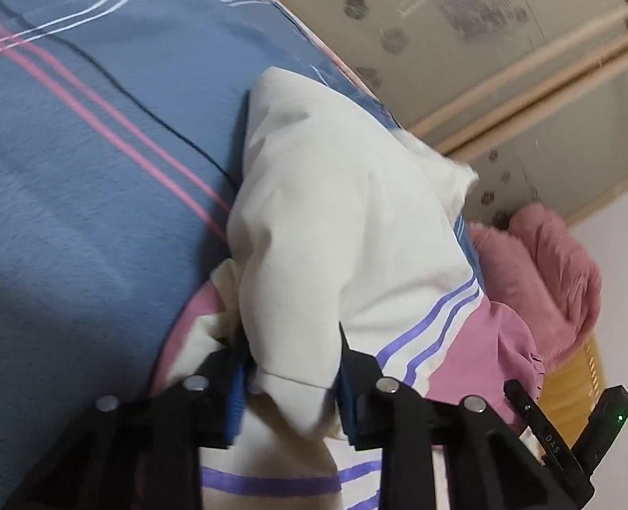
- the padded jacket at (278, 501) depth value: 7.5cm
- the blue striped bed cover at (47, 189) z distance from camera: 6.9cm
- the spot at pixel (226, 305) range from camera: 10.9cm
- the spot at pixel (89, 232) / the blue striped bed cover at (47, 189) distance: 2.4cm
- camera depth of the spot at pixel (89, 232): 7.9cm
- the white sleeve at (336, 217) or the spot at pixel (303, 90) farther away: the spot at pixel (303, 90)
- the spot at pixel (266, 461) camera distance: 8.2cm
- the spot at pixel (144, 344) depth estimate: 8.3cm
